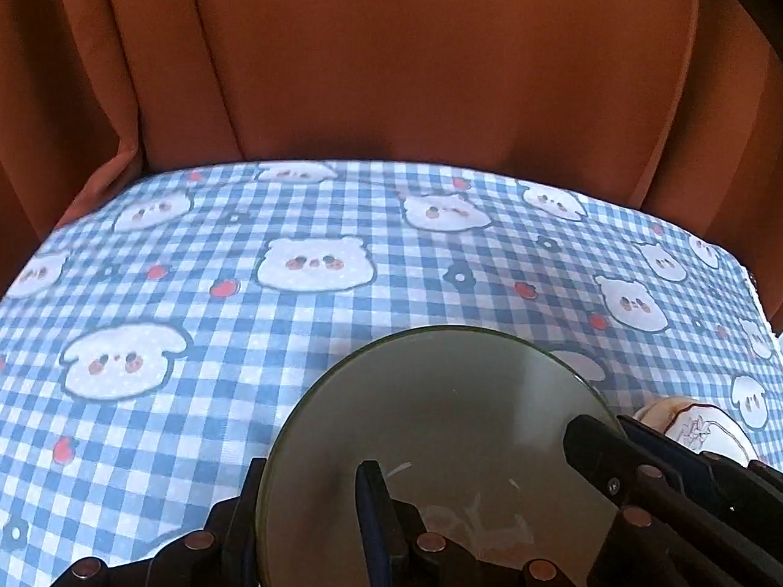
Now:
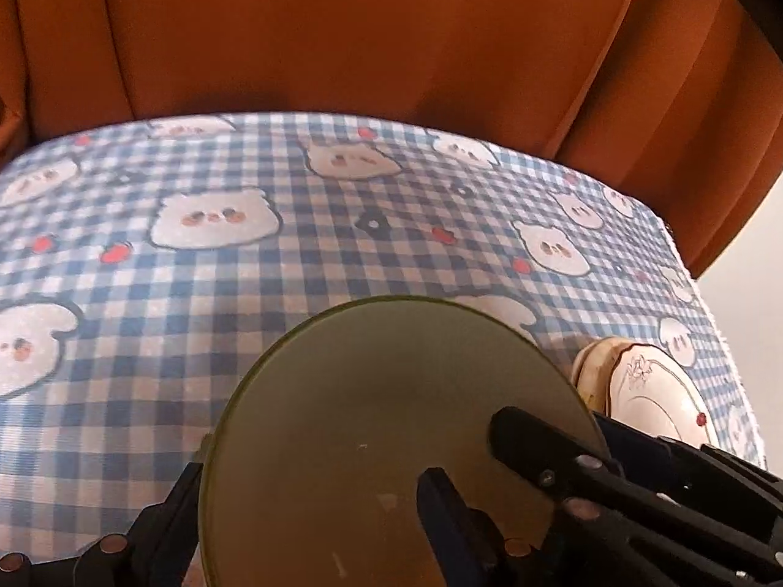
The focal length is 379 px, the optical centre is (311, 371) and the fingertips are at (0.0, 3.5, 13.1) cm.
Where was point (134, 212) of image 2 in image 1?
[242, 251]
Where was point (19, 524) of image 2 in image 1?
[110, 507]
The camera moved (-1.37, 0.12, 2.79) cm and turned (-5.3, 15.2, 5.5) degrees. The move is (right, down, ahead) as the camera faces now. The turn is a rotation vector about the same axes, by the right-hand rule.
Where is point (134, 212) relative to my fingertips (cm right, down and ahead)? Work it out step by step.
Match in image 1: (242, 251)
Lens distortion: too large to triangulate
Estimated depth ≈ 26.7 cm
Right of the camera ≈ -14.6 cm
Down from the camera ≈ -13.1 cm
From the fingertips = (right, down, depth) - fingertips = (-14.6, -13.1, 26.7) - (0.0, 3.5, 13.1) = (-14.6, -16.6, 13.6) cm
Between the fingers? no
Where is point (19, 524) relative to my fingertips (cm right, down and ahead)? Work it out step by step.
Match in image 1: (110, 507)
Lens distortion: too large to triangulate
Estimated depth ≈ 14.5 cm
Right of the camera ≈ -15.7 cm
Down from the camera ≈ 8.2 cm
From the fingertips = (right, down, depth) - fingertips = (-15.7, 8.2, 14.5) - (0.0, 3.5, 13.1) = (-15.7, 4.7, 1.4) cm
Between the fingers? no
